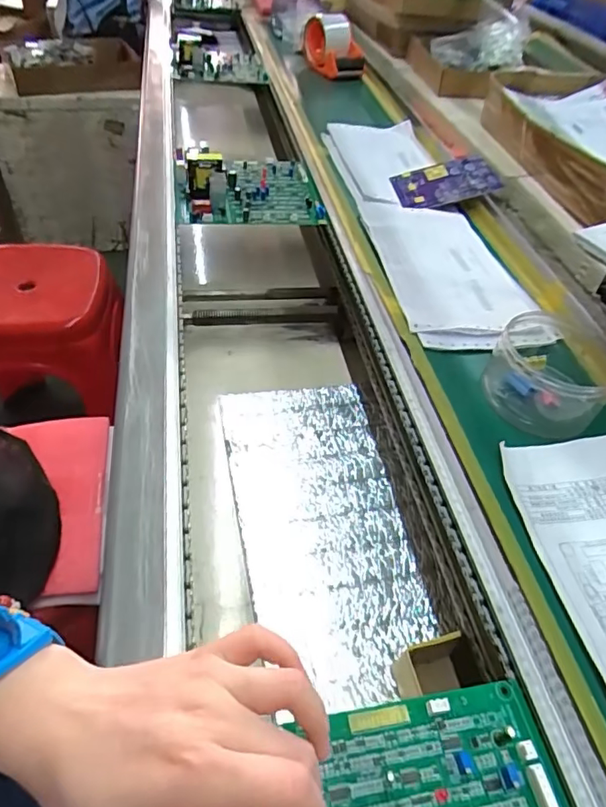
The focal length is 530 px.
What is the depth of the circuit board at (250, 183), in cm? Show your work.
Edges: (175, 185), (315, 189)
True span ≈ 18.0 cm
Span in pixels = √((315 - 175)² + (189 - 185)²) = 140 px
Depth = focal length · true span / span in pixels = 530 · 18.0 / 140 = 68.1 cm
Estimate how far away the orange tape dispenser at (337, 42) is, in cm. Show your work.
Edges: (333, 13), (333, 80)
True span ≈ 13.4 cm
Span in pixels = 80 - 13 = 67 px
Depth = focal length · true span / span in pixels = 530 · 13.4 / 67 = 106.0 cm
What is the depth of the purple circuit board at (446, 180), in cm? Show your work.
Edges: (398, 199), (495, 171)
True span ≈ 13.2 cm
Span in pixels = √((495 - 398)² + (199 - 171)²) = 101 px
Depth = focal length · true span / span in pixels = 530 · 13.2 / 101 = 69.3 cm
